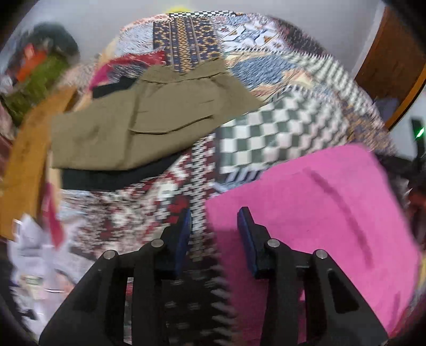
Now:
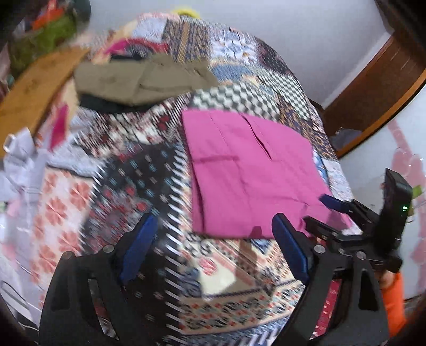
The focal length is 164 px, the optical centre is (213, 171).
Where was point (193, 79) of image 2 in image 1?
[212, 99]
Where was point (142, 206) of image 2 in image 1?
out of view
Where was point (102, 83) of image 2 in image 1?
[81, 143]
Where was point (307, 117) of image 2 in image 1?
[364, 110]
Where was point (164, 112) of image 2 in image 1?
[174, 193]
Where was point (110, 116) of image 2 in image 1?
[102, 193]
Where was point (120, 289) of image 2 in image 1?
on the gripper
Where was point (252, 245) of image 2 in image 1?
out of view
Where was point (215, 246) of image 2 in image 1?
out of view
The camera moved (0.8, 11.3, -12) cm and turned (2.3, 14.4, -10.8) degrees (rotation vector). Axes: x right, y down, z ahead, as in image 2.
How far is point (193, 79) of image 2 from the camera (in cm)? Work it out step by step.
In image 1: (212, 99)
Lens distortion: too large to triangulate
Estimated depth ≈ 33.4 cm
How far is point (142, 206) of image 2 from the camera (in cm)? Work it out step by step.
In image 1: out of view, so can't triangulate
Estimated depth ≈ 15.0 cm
